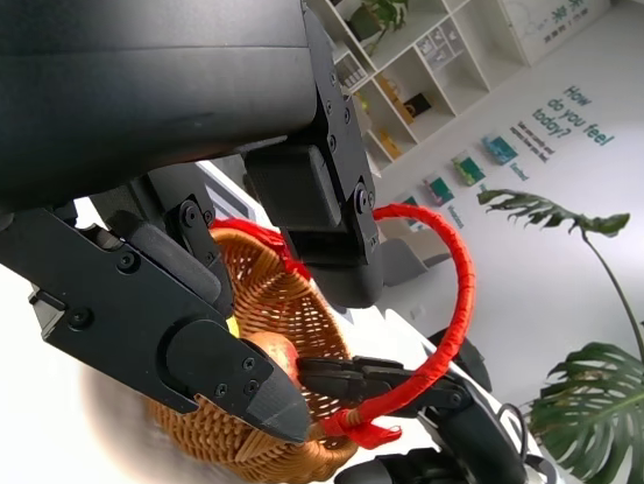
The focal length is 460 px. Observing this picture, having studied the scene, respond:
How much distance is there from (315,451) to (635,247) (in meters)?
2.64

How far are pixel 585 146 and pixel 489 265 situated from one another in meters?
0.91

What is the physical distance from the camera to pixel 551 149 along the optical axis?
2891 mm

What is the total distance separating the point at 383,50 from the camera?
310.7cm

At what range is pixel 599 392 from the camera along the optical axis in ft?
4.63

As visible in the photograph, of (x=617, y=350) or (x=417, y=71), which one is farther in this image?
(x=417, y=71)

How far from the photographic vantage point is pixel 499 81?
3.40m

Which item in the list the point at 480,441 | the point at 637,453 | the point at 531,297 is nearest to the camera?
the point at 480,441

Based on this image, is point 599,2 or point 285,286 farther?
point 599,2

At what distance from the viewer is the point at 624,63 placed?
9.478 ft

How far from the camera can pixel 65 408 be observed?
0.25 m

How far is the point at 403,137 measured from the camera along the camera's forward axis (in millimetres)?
3609

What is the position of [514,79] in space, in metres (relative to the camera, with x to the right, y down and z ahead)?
(1.373, -1.159, 3.318)

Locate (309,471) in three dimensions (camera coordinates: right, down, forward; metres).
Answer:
(-0.008, 0.144, 0.287)

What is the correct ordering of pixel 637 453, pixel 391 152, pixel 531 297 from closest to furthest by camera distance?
pixel 637 453 < pixel 531 297 < pixel 391 152

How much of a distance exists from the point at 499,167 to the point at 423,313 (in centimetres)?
108.8

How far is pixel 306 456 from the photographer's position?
0.28 m

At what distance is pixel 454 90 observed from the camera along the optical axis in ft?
11.62

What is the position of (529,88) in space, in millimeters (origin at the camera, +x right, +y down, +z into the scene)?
(1433, -1065, 3210)

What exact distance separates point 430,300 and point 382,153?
1.27 meters

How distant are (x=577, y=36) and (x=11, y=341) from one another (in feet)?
12.49

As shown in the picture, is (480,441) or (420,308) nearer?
(480,441)

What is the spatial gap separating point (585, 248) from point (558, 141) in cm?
76.2
